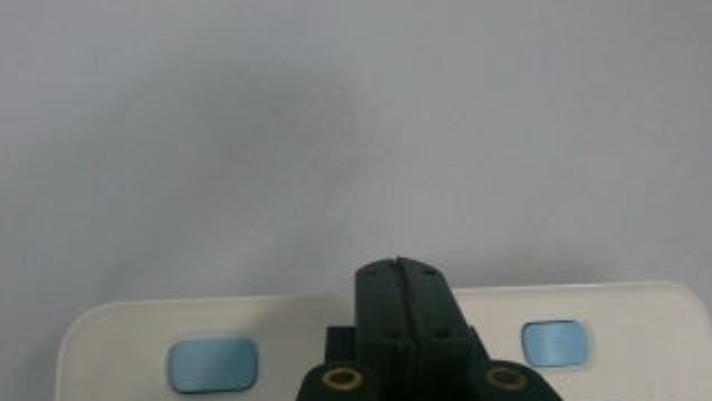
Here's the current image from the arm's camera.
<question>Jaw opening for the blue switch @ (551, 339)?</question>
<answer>1.2 cm</answer>
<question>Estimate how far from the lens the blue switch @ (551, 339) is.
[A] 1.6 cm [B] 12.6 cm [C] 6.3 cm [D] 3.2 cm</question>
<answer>B</answer>
